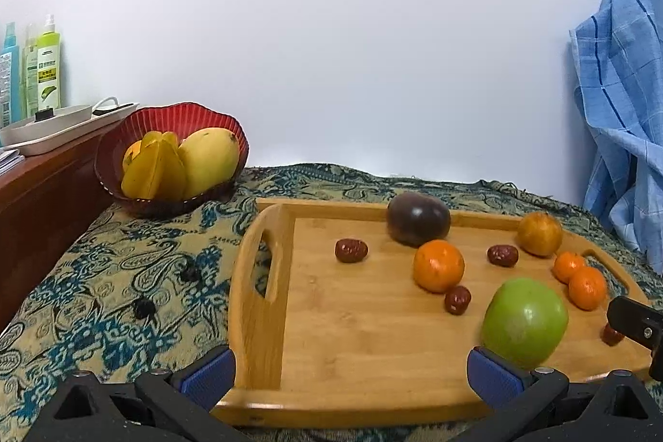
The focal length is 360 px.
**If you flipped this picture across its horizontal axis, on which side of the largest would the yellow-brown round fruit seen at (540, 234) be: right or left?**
right

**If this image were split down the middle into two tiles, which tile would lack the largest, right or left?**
left

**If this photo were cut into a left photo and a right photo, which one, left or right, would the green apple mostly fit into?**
right

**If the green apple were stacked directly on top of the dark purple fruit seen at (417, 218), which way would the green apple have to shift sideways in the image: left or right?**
left

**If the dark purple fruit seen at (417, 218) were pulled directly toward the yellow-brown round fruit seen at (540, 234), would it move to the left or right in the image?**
right

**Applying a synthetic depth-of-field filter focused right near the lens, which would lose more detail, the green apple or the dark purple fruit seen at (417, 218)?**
the dark purple fruit

